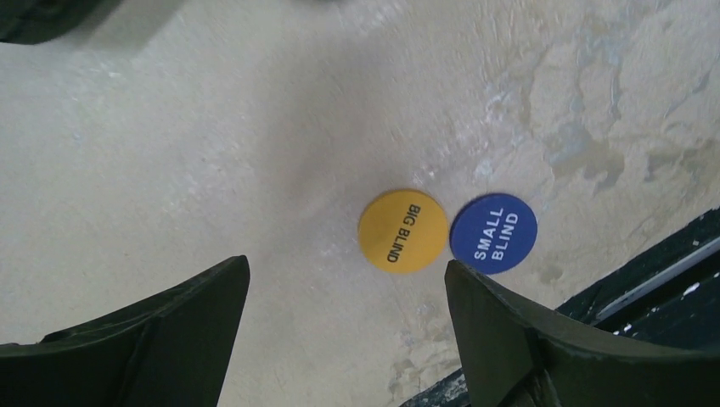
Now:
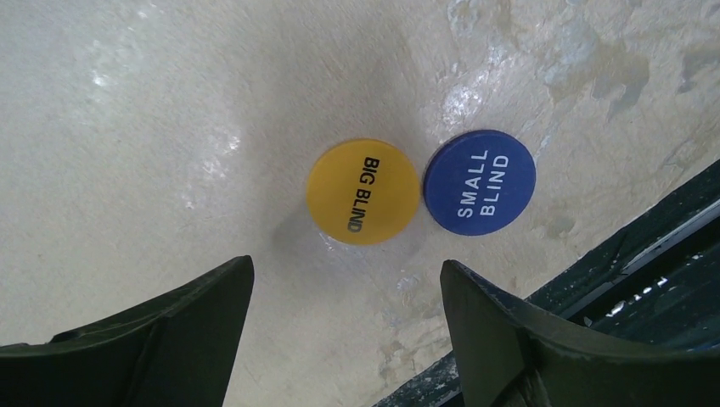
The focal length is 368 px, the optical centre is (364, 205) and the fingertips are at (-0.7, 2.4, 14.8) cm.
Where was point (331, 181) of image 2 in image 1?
[380, 219]
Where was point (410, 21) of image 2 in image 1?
[458, 109]
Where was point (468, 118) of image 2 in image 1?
[491, 183]
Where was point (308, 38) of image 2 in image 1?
[382, 112]
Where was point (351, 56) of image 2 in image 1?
[411, 128]
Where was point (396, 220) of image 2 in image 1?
[426, 256]
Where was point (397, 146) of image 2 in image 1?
[435, 198]
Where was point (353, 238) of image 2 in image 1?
[389, 267]
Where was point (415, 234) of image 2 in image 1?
[438, 269]
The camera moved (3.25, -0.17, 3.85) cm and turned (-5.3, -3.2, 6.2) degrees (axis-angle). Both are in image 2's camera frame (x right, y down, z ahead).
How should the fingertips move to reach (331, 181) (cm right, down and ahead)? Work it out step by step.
In image 1: (380, 219)
Lens distortion: small
With the camera's turn undone = (380, 219) rotated by (5.3, 3.2, -6.2) degrees = (400, 182)
Disparity in x = 400 − 331 = 69 px
Pixels from centre = 400 − 364 = 36 px
Depth = (focal length × move right − pixels from centre × move ahead) / disparity = (368 × 3.25 − 36 × 3.85) / 69 = (1196 − 138.6) / 69 = 1057.4 / 69 = 15.3 cm
Right of the camera = (x − centre x) × depth / focal length = (331 − 364) × 15.3 / 368 = -1.4 cm
Down from the camera = (y − centre y) × depth / focal length = (181 − 205) × 15.3 / 368 = -1.0 cm
Offset = (right, down, depth) − fingertips = (-1.4, -1.0, 15.3) − (-0.7, 2.4, 14.8) = (-0.7, -3.4, 0.5) cm
Between the fingers? no
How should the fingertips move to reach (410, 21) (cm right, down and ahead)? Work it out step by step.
In image 1: (458, 109)
Lens distortion: small
With the camera's turn undone = (458, 109) rotated by (5.3, 3.2, -6.2) degrees = (470, 59)
Disparity in x = 470 − 410 = 60 px
Pixels from centre = 470 − 364 = 106 px
Depth = (focal length × move right − pixels from centre × move ahead) / disparity = (368 × 3.25 − 106 × 3.85) / 60 = (1196 − 408.1) / 60 = 787.9 / 60 = 13.1 cm
Right of the camera = (x − centre x) × depth / focal length = (410 − 364) × 13.1 / 368 = 1.6 cm
Down from the camera = (y − centre y) × depth / focal length = (21 − 205) × 13.1 / 368 = -6.5 cm
Offset = (right, down, depth) − fingertips = (1.6, -6.5, 13.1) − (-0.7, 2.4, 14.8) = (2.3, -8.9, -1.7) cm
Between the fingers? no
